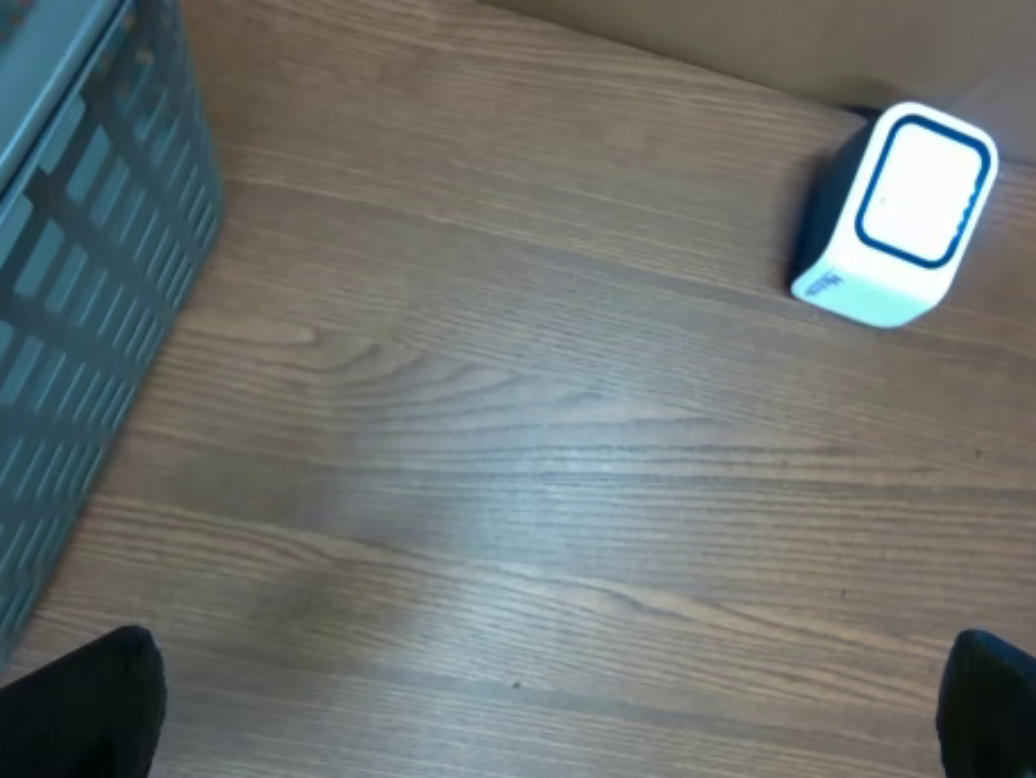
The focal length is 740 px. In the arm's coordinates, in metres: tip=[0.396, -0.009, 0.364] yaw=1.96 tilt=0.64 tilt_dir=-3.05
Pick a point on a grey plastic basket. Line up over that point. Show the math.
Grey plastic basket: at (17, 182)
Where the gripper would land: (410, 554)
Error right in the picture ≈ -0.116 m
Error up in the picture ≈ 0.106 m
Picture right, in the arm's axes = (cos(yaw), sin(yaw)) = (cos(1.96), sin(1.96)) = (-0.379, 0.925)
Picture up, in the arm's axes = (-sin(yaw), cos(yaw)) = (-0.925, -0.379)
Move = error right × picture right + error up × picture up = -0.116 × (-0.379, 0.925) + 0.106 × (-0.925, -0.379) = (-0.054, -0.147) m
Target = tip + move = (0.396, -0.009) + (-0.054, -0.147) = (0.342, -0.156) m
Distance to move = √((-0.054)² + (-0.147)²) = 0.157 m
Lined up already (within 0.02 m)? 0.157 ≥ 0.02, so no
